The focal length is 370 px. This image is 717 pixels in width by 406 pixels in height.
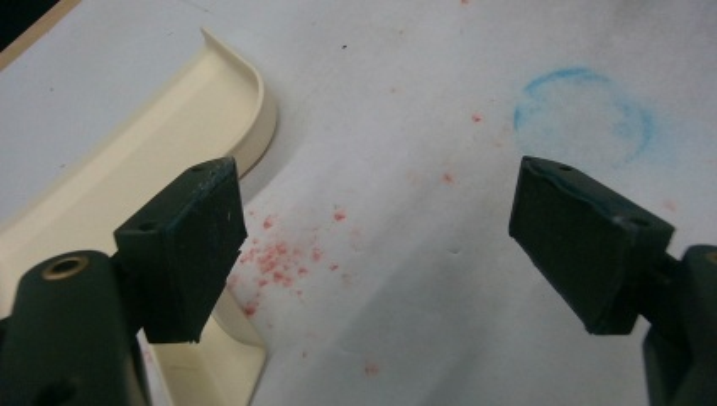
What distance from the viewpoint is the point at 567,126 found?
0.454 feet

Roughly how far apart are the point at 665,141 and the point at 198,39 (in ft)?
0.83

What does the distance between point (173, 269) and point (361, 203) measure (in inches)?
3.48

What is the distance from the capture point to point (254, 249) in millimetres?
156

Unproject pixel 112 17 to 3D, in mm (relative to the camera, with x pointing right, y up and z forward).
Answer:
(-195, 147, 288)

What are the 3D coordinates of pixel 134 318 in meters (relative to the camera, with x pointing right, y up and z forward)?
(-0.044, -0.022, 0.071)

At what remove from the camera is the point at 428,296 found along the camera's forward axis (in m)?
0.13

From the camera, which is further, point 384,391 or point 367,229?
point 367,229

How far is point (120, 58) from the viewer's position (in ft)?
0.84

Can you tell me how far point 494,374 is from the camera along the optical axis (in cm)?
11.2

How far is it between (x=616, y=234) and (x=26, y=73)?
39.7 cm

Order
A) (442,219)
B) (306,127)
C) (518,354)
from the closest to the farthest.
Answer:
1. (518,354)
2. (442,219)
3. (306,127)

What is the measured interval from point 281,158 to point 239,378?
0.09 m

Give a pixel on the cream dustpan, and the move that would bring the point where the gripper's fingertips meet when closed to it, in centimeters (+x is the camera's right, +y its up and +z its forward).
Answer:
(127, 159), offset (-13.4, 2.0, 9.7)

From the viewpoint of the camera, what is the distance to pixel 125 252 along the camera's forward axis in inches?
2.75

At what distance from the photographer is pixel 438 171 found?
0.15 meters

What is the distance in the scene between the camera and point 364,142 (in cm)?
16.3

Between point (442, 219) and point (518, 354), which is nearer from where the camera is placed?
point (518, 354)
